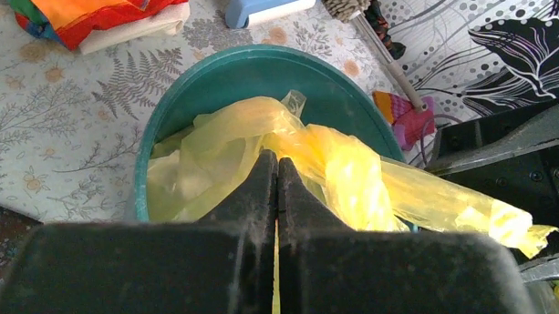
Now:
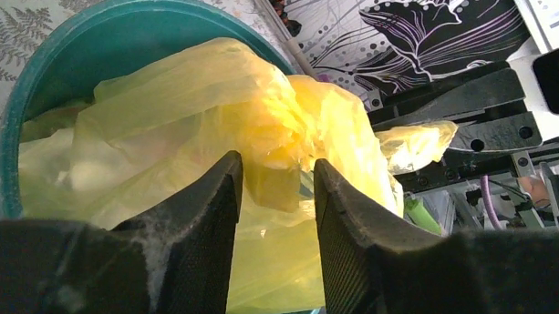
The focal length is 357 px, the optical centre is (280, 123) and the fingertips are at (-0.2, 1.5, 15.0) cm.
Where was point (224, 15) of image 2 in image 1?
[308, 58]
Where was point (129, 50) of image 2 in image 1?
[230, 88]
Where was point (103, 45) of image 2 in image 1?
[211, 87]
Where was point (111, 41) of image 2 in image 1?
[216, 82]
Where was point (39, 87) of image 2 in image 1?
[166, 118]
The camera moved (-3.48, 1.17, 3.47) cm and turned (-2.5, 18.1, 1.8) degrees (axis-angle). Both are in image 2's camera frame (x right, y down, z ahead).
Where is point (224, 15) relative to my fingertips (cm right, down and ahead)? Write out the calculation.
Same point in image 1: (308, 58)
Lens distortion: small
Corrected for the turn = (308, 58) rotated by (2.5, -18.1, -1.8) degrees = (191, 41)
Shift in x = 191 - 224 = -33 px
Pixels from centre = 191 - 280 = -89 px
Depth = (focal length * move right - pixels from centre * move ahead) / shift = (357 * (-3.48) - (-89) * 3.47) / (-33) = (-1242.36 - (-308.83)) / (-33) = -933.53 / (-33) = 28.3 cm
Right of the camera = (x - centre x) * depth / focal length = (224 - 280) * 28.3 / 357 = -4.4 cm
Down from the camera = (y - centre y) * depth / focal length = (15 - 123) * 28.3 / 357 = -8.6 cm
Offset = (right, down, depth) - fingertips = (-4.4, -8.6, 28.3) - (-0.2, 1.5, 15.0) = (-4.2, -10.1, 13.3) cm
Between the fingers? no
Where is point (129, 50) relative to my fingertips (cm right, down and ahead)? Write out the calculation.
Same point in image 1: (230, 88)
Lens distortion: small, but the parallax is too slight for a reliable depth
Depth ~ 26.9 cm
Right of the camera ~ -11.5 cm
Down from the camera ~ -5.6 cm
Offset = (right, down, depth) - fingertips = (-11.5, -5.6, 26.9) - (-0.2, 1.5, 15.0) = (-11.3, -7.1, 11.9) cm
Between the fingers? no
